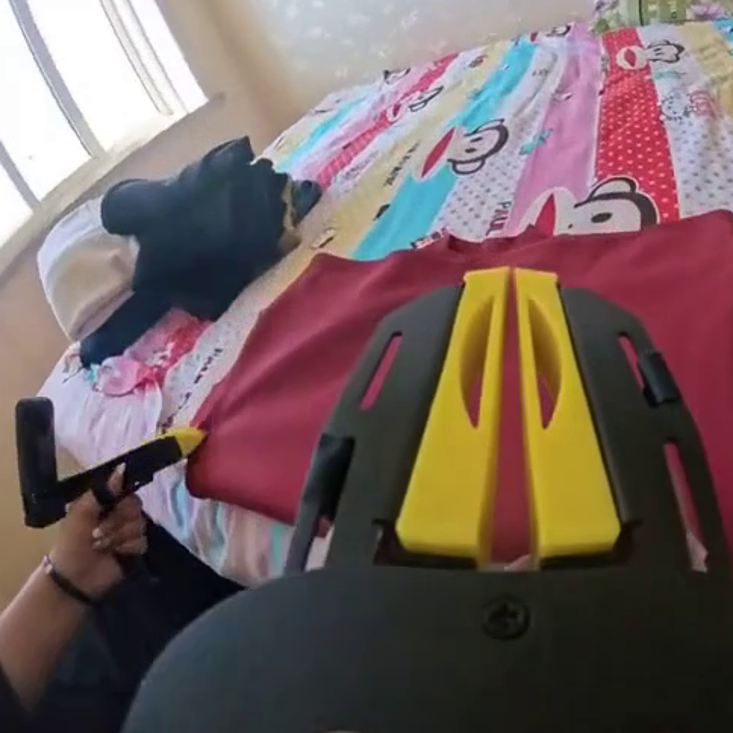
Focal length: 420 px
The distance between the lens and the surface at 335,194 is 0.848 meters.
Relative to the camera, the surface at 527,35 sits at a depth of 1.177 meters.
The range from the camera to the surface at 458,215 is 0.588 meters.
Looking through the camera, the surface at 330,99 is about 1.725 meters away.
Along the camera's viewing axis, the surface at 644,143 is 0.470 meters out.
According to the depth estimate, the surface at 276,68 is 1.863 meters from the camera.
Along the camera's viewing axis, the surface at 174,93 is 1.835 meters out.
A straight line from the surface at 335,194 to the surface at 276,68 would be 1.577 meters long.
